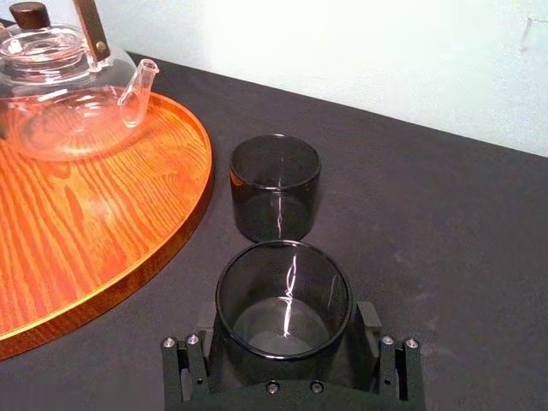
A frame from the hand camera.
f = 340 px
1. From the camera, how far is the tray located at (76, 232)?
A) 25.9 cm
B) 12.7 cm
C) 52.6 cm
A
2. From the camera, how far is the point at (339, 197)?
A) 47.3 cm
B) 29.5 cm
B
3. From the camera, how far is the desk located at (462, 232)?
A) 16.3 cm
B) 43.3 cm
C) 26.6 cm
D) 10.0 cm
C
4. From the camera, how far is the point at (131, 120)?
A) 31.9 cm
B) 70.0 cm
A
